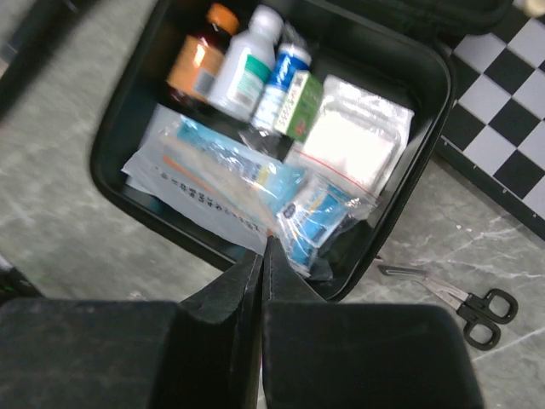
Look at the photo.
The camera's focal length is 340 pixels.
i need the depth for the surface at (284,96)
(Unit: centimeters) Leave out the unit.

31.0

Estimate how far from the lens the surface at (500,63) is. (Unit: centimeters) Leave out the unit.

32.1

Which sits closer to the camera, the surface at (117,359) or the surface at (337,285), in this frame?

surface at (117,359)

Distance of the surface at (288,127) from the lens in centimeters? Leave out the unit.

30.3

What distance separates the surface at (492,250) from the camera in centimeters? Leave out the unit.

33.5

